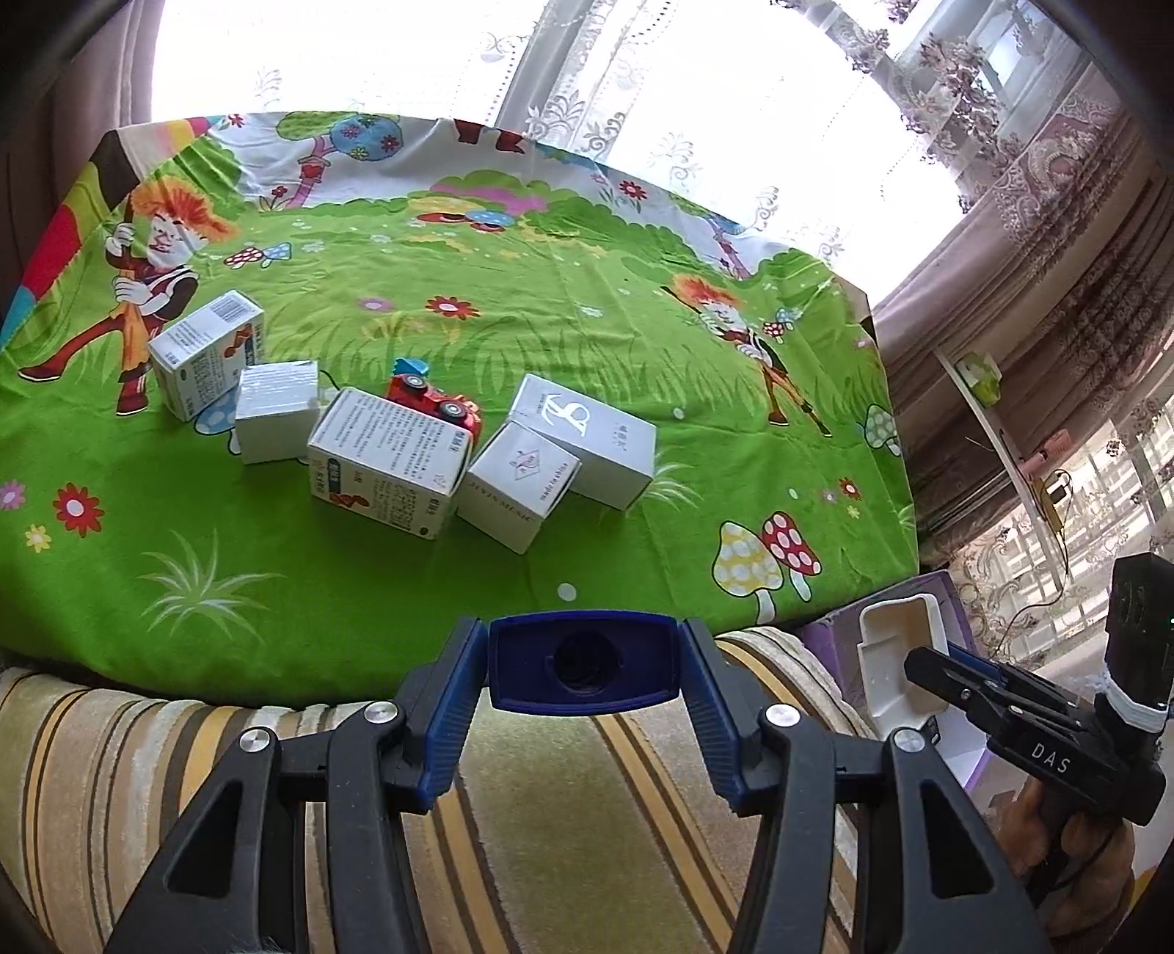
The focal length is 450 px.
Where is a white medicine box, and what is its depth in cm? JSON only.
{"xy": [519, 475], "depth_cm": 20.1}
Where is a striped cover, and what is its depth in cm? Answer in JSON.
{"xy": [560, 823], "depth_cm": 11.4}
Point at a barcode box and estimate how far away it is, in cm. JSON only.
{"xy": [226, 349], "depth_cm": 18.0}
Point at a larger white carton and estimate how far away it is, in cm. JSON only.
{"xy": [389, 461], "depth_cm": 17.7}
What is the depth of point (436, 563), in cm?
20.7
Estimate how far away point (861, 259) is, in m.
0.77
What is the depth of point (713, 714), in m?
0.08
